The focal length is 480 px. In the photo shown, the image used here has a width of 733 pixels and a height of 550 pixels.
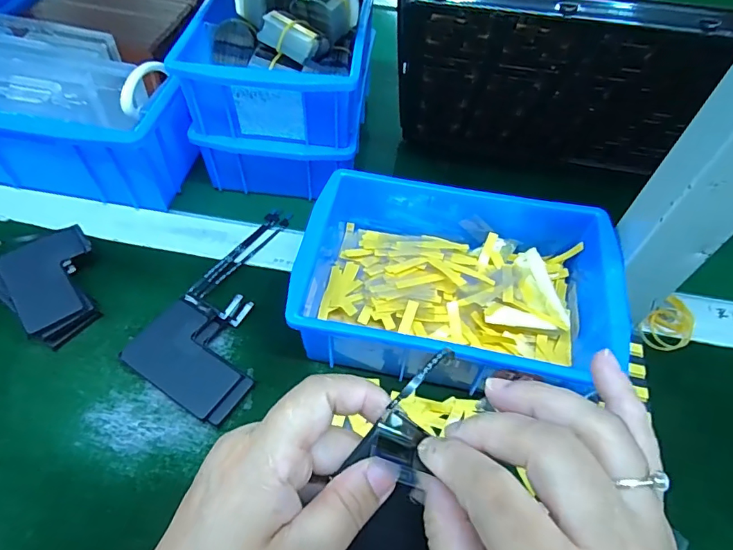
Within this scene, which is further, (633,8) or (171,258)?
(171,258)

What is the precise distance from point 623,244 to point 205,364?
0.285 meters

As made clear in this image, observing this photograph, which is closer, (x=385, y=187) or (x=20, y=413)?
(x=20, y=413)

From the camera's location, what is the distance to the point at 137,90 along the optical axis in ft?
1.282

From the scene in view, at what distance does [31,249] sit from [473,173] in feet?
1.298

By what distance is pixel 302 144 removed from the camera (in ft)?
1.210

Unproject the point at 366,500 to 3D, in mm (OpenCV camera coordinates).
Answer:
(0, 85, 179)

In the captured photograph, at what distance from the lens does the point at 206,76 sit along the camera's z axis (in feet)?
1.070

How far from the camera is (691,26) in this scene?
22.7cm

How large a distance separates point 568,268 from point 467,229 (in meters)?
0.080

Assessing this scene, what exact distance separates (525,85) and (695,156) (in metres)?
0.120

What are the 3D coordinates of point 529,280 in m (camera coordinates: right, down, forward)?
(0.116, 0.004, 0.339)

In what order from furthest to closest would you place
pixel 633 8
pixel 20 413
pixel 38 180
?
pixel 38 180 → pixel 20 413 → pixel 633 8

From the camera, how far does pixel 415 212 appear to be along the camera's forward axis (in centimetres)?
38.5

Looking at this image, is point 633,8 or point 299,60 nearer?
point 633,8

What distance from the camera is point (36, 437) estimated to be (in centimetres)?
28.9

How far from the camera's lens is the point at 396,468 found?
0.190 metres

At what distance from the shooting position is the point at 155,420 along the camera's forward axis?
0.988 ft

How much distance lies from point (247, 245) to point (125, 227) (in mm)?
102

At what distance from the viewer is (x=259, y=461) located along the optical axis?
165 millimetres

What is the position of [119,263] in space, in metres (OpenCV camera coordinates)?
(-0.191, -0.009, 0.369)

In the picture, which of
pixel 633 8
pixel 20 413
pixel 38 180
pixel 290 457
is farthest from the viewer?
pixel 38 180

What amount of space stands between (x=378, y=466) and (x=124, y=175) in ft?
1.028
